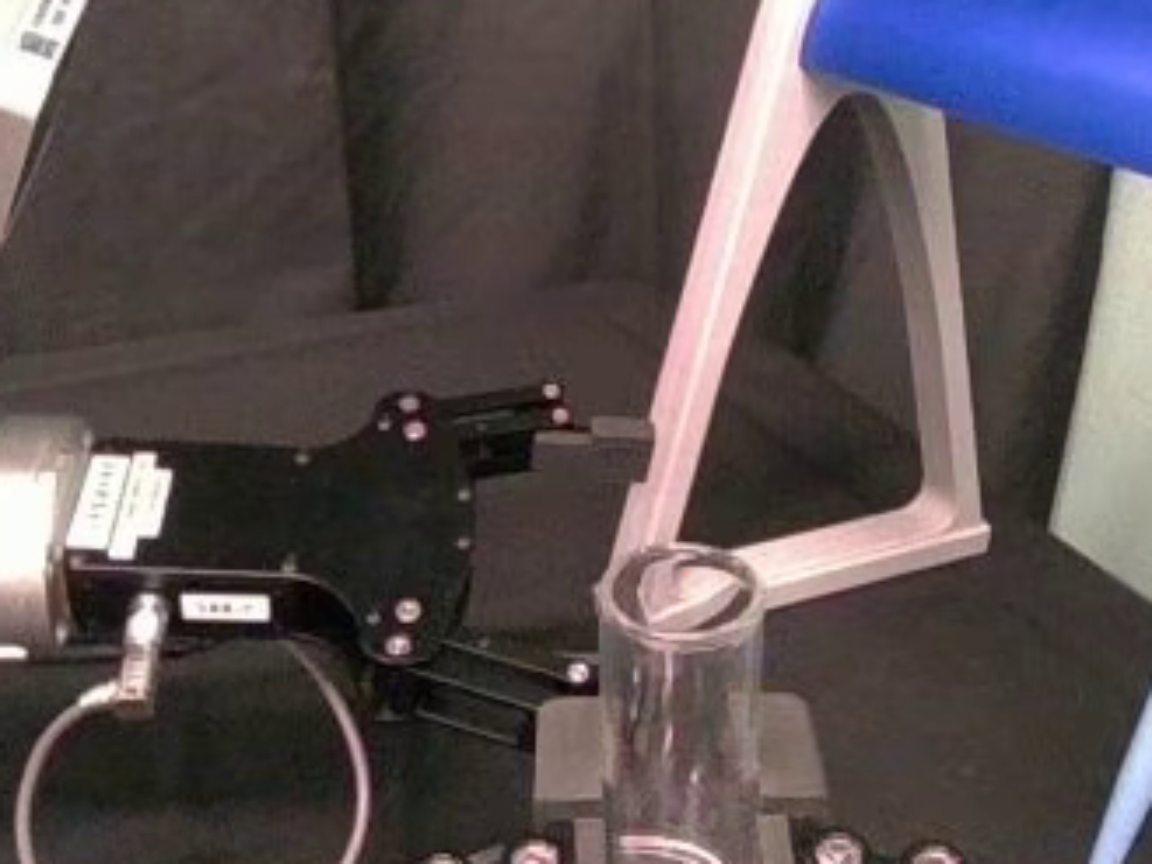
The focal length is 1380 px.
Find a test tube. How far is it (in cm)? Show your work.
Position in the image: (684, 606)
Opposite edges: (604, 785), (758, 782)
Size in the image = sqrt((758 - 604)**2 + (785 - 782)**2) = 154 px
Real size ~ 1.6 cm
Depth = focal length * real size / size in the image = 1380 * 1.6 / 154 = 14.3 cm
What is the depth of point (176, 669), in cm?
48.0
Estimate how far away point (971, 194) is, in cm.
89.0
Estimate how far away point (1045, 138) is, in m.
0.36
